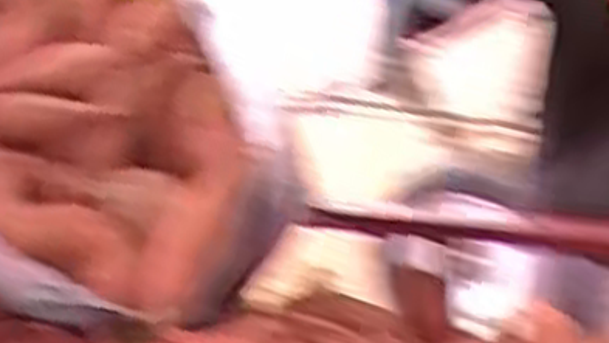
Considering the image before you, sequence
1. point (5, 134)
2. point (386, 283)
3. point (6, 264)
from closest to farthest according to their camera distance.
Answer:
point (6, 264) < point (5, 134) < point (386, 283)

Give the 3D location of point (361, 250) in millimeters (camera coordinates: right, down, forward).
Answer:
(65, 89, 1327)

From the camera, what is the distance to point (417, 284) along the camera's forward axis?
1.28 metres

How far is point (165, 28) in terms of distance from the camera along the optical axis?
104.2 centimetres

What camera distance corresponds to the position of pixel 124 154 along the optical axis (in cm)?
102.4

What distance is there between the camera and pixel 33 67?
41.47 inches

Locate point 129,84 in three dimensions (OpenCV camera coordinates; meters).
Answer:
(-0.152, -0.076, 1.041)

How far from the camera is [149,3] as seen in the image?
3.471 ft

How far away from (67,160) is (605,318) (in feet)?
2.79

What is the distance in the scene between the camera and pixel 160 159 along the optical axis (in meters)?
1.01

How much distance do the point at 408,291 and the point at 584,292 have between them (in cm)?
39.3

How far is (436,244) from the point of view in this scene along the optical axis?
4.315 feet

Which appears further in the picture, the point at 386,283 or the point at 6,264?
the point at 386,283

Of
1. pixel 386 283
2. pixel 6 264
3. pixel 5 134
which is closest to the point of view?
pixel 6 264

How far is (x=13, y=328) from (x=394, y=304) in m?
0.49

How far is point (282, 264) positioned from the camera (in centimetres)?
133.5

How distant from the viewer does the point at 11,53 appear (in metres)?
1.06

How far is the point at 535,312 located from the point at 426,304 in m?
0.14

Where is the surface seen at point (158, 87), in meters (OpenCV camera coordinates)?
(-0.126, -0.073, 1.035)

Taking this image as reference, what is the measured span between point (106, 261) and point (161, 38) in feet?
0.70

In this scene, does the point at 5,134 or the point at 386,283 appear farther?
the point at 386,283

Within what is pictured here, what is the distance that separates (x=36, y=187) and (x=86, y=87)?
124mm
